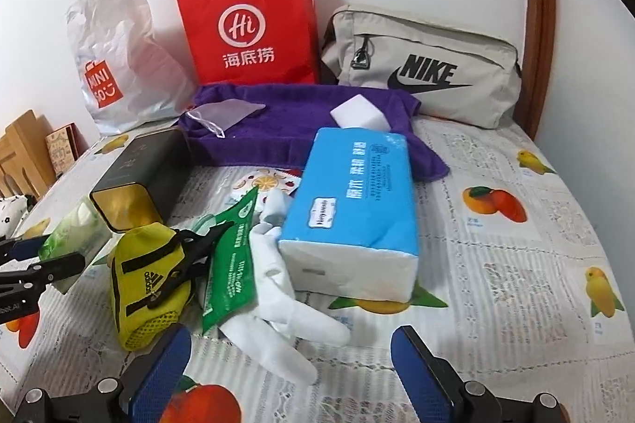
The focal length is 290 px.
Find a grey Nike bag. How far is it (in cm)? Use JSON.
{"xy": [464, 75], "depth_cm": 32.9}
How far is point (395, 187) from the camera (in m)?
0.19
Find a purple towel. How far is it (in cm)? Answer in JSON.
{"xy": [280, 144], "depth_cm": 30.0}
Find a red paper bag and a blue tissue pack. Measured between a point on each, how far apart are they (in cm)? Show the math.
Red paper bag: at (250, 18), depth ≈ 36.6 cm
Blue tissue pack: at (348, 241), depth ≈ 16.5 cm
Difference across the image ≈ 40.1 cm
Depth difference = 36.6 − 16.5 = 20.1 cm
Straight-line distance = √(difference across the image² + depth difference²) = √(40.1² + 20.1²) = 44.9 cm
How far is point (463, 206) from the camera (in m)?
0.25
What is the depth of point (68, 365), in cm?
17.9
